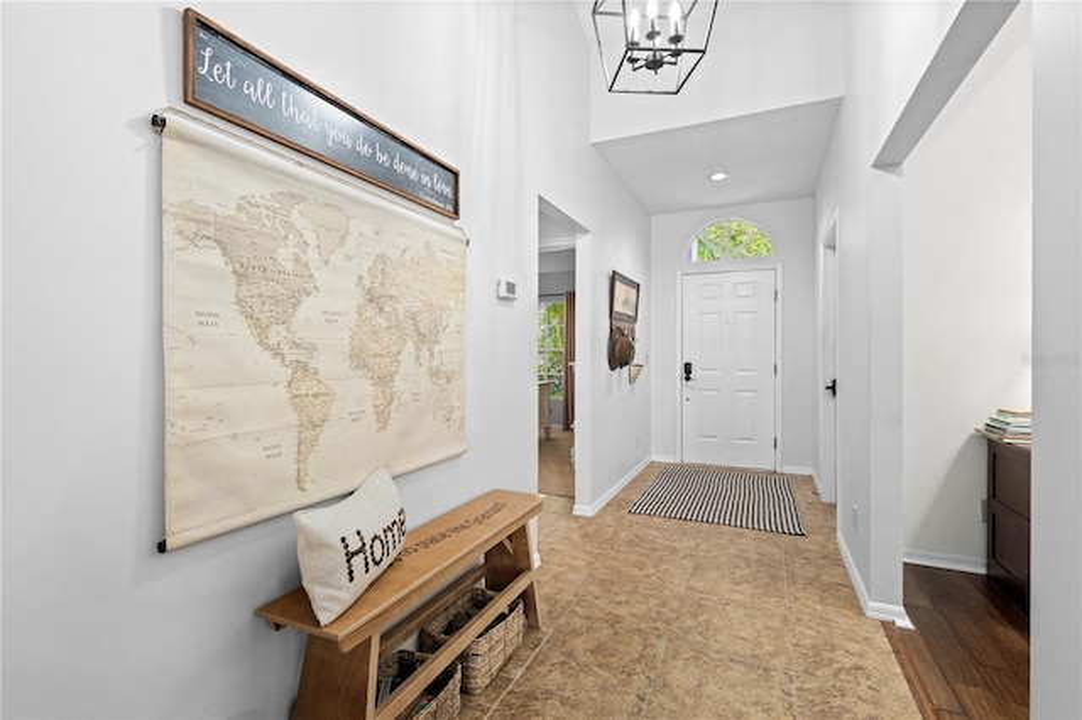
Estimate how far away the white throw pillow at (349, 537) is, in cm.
124.7
